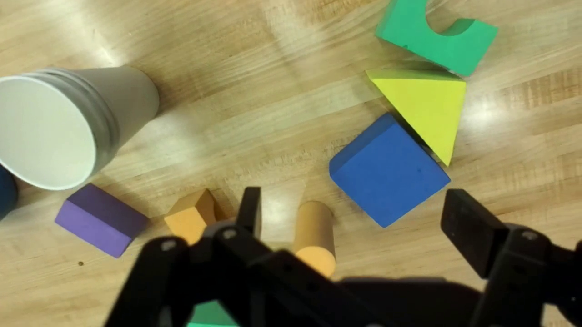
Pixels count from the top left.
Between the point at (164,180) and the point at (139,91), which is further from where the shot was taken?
point at (164,180)
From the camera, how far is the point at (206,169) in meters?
0.347
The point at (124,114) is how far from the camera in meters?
0.248
